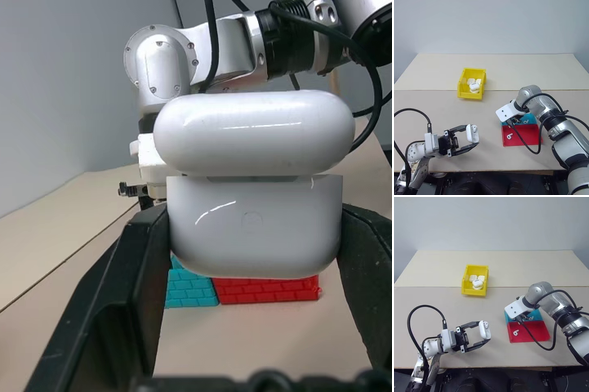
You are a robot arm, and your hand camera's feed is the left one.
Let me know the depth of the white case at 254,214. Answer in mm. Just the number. 87
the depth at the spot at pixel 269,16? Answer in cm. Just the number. 25.7
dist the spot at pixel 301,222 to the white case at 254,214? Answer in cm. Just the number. 1.3
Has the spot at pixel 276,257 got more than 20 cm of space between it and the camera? Nope
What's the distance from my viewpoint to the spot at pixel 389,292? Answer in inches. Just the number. 2.5
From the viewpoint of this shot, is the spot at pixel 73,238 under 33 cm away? Nope
